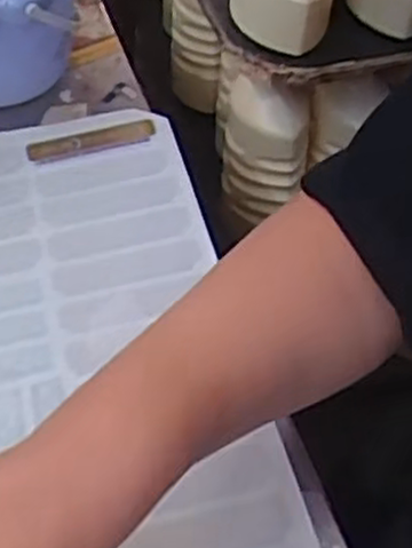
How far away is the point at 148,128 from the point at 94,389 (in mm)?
316

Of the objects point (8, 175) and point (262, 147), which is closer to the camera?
point (8, 175)

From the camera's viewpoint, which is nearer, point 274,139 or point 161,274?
point 161,274

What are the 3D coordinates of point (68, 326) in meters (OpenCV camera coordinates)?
(-0.083, 0.031, 0.515)

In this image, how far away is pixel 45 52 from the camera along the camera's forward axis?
596 mm

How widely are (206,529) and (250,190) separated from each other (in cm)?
39.6

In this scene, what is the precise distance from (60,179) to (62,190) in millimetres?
11

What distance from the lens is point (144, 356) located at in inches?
13.62

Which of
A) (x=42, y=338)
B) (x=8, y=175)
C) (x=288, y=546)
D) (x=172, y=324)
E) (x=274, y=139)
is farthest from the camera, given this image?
(x=274, y=139)

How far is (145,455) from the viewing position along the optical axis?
0.307 m

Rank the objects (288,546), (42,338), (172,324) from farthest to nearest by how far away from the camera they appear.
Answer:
(42,338) → (288,546) → (172,324)

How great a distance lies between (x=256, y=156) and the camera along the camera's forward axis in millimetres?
747

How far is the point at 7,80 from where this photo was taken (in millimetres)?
615

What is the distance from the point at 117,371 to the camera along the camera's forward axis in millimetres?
342

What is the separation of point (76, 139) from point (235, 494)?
0.284m

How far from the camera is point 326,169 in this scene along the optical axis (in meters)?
0.413

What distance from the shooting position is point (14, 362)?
0.503 meters

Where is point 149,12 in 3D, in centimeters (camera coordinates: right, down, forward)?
(-8.0, -37.0, 117.2)

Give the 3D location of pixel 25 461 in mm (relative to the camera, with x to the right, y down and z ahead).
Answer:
(-61, 63, 294)

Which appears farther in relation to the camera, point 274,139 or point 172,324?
point 274,139

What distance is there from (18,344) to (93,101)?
21.7 centimetres

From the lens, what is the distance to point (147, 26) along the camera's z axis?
116.8 centimetres

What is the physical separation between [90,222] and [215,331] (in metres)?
0.231
